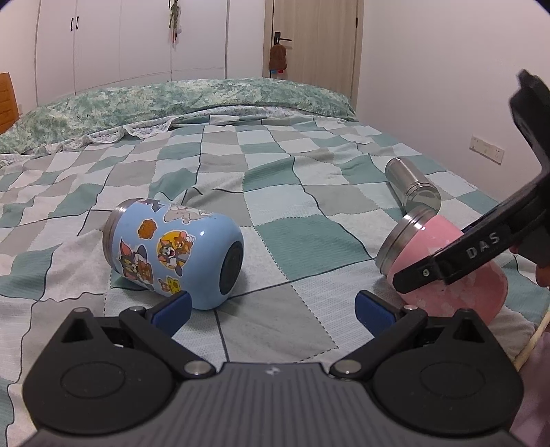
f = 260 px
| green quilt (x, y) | (172, 100) |
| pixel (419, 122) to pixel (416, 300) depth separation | 137 cm |
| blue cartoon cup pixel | (172, 254) |
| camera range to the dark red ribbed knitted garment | not in view |
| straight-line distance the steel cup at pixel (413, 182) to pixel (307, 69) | 200 cm |
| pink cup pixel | (463, 293) |
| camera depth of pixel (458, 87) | 112 cm |
